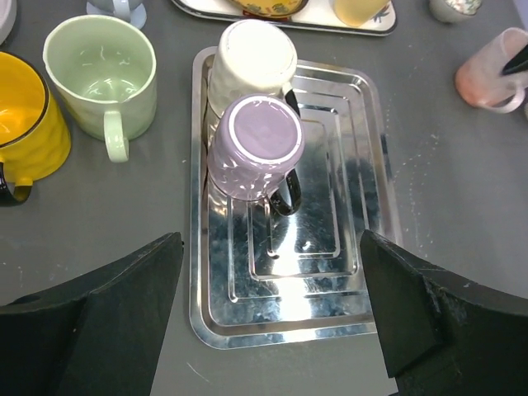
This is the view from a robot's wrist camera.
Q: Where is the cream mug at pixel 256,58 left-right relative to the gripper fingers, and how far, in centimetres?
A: Taken left-right from the claw, the cream mug at pixel 256,58 is located 1.5 centimetres left.
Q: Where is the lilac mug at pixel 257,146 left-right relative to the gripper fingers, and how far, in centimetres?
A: Taken left-right from the claw, the lilac mug at pixel 257,146 is located 1.2 centimetres left.
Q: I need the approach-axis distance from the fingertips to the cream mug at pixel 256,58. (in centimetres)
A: The fingertips would draw level with the cream mug at pixel 256,58 after a forward move of 23.2 centimetres.
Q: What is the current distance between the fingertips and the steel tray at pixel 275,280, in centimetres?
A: The steel tray at pixel 275,280 lies roughly 21.4 centimetres from the fingertips.
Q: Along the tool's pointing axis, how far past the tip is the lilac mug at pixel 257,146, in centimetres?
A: Projected onto the approach axis, the distance from the fingertips to the lilac mug at pixel 257,146 comes to 14.2 centimetres.
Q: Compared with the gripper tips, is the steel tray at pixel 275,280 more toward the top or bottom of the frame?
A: The steel tray at pixel 275,280 is nearer the bottom of the frame than the gripper tips.
